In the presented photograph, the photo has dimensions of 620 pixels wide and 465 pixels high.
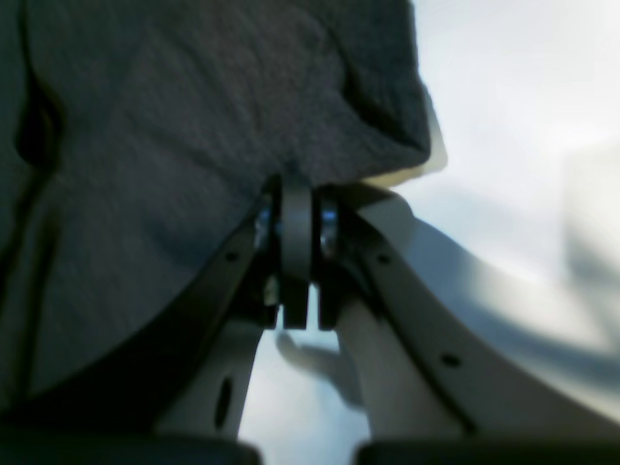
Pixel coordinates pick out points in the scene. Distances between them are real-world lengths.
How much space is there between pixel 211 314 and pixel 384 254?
4.2cm

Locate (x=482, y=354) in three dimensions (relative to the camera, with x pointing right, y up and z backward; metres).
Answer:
(0.029, -0.020, -0.059)

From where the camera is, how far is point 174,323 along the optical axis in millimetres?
65

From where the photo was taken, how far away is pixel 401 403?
65mm

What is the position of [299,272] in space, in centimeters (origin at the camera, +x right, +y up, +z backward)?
(-0.3, -1.1, -9.5)

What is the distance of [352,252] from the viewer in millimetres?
87

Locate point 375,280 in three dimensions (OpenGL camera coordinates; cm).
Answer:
(1.4, -1.0, -7.6)

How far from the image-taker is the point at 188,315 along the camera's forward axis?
0.220 ft

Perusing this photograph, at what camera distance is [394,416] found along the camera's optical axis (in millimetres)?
69

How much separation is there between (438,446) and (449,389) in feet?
0.047

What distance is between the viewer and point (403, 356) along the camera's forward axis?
0.061 meters

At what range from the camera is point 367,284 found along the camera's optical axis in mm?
77

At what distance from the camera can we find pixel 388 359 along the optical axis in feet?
0.223

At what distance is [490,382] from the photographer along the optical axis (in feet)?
0.176
